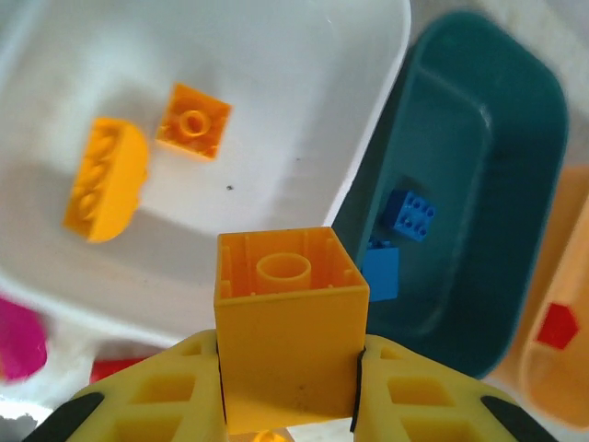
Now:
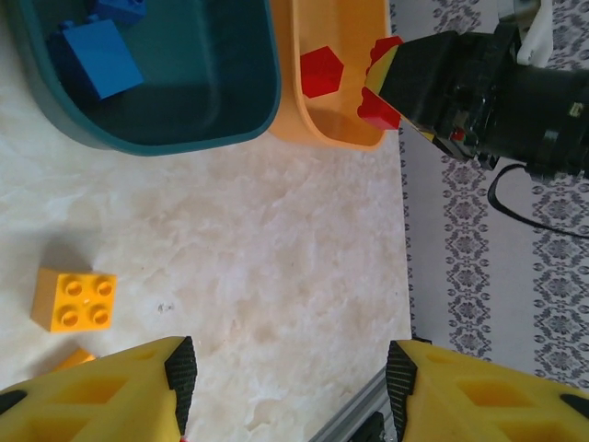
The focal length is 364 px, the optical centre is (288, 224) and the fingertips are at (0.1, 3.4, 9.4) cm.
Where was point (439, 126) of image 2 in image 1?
out of view
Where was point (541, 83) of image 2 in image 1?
out of view
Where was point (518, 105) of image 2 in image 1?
out of view
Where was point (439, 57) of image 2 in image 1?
out of view
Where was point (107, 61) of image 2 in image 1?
[381, 276]
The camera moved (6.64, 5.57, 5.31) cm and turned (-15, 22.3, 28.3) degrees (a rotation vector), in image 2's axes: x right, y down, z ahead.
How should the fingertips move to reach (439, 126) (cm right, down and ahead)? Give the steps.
In image 1: out of view, so can't triangulate
Depth by eye ≈ 23.0 cm
Right of the camera = (x - centre x) · depth / focal length = (439 - 288) · 23.0 / 364 = 9.5 cm
Down from the camera = (y - centre y) · depth / focal length = (126 - 224) · 23.0 / 364 = -6.2 cm
From the fingertips = (right, down, depth) - fingertips = (9.5, -6.2, 23.0) - (0.1, 3.4, 9.4) = (9.4, -9.6, 13.6) cm
Is that point where the fingertips would close? no
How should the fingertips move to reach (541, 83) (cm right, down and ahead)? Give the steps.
In image 1: out of view, so can't triangulate
Depth by eye ≈ 20.6 cm
Right of the camera ≈ 14.6 cm
Down from the camera ≈ -8.1 cm
From the fingertips = (right, down, depth) - fingertips = (14.6, -8.1, 20.6) - (0.1, 3.4, 9.4) = (14.5, -11.5, 11.2) cm
Is that point where the fingertips would close? no
